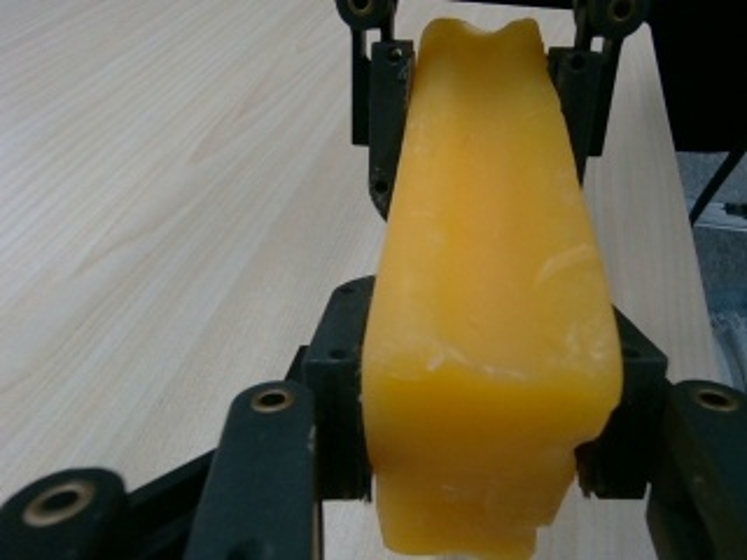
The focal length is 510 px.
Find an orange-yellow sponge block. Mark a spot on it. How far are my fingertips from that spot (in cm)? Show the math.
Where the fingertips would meet: at (463, 313), depth ≈ 11.4 cm
Orange-yellow sponge block: at (493, 369), depth ≈ 6.0 cm
Ahead = object depth − fingertip depth = 6.0 − 11.4 = -5.4 cm
Right of the fingertips ≈ -0.1 cm
Down from the fingertips ≈ 0.3 cm
Distance = √(ahead² + right² + down²) = √((-5.4)² + (-0.1)² + 0.3²) = 5.4 cm
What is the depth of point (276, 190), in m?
0.259
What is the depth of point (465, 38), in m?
0.108
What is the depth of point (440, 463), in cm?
6.7
